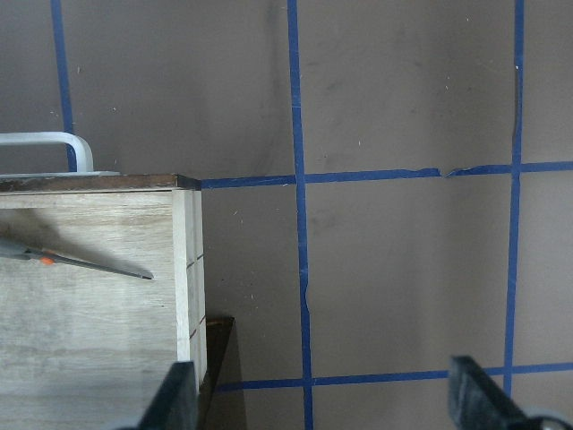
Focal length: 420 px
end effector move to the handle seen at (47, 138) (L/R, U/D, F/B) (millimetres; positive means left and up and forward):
(+187, +99, +147)
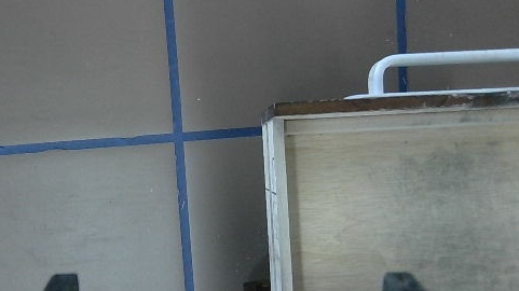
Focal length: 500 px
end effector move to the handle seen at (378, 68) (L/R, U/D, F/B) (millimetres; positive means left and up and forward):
(-121, +58, +239)
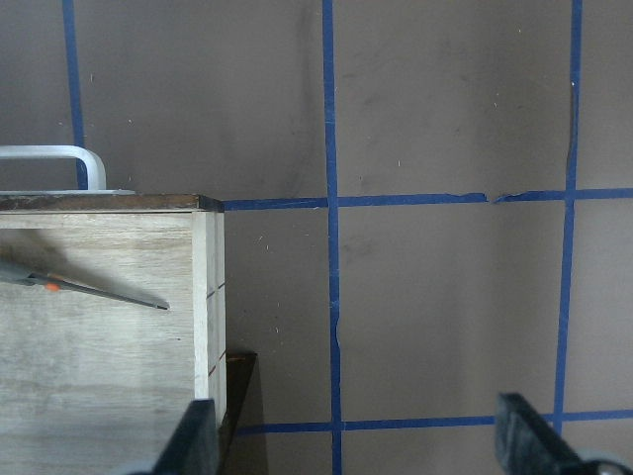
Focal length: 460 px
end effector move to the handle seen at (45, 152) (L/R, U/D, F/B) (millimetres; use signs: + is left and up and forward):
(+204, +101, +168)
